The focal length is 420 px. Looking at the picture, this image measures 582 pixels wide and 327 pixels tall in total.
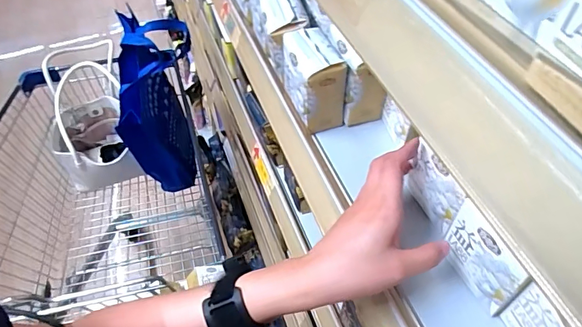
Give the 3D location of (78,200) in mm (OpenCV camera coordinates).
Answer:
(-603, 105, 1207)

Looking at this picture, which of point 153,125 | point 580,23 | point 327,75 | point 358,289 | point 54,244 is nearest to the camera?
point 580,23

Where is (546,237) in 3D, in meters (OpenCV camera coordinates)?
(0.120, 0.035, 0.199)

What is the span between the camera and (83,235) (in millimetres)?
1159

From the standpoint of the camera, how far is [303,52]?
45.0 cm

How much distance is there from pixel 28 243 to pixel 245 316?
34.48 inches

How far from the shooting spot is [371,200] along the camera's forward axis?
0.342m

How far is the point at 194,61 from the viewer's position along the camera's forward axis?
1885mm

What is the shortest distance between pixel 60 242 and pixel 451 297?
106.6cm

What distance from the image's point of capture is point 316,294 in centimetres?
31.3

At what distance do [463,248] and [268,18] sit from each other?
0.327 meters

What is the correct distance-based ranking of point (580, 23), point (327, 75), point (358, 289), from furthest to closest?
point (327, 75) → point (358, 289) → point (580, 23)

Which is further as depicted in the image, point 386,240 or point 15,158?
point 15,158

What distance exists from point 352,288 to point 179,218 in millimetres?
958

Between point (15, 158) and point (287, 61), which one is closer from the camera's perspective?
point (287, 61)

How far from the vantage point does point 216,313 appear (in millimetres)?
327

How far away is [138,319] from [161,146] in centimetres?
72.6

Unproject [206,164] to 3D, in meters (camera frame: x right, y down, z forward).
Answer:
(-0.303, 0.003, 1.517)

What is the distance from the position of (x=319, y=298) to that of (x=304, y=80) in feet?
0.735

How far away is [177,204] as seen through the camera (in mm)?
1206

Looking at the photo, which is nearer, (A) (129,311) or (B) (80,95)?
(A) (129,311)

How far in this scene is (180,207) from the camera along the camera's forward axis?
1.208m

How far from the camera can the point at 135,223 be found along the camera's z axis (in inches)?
46.47
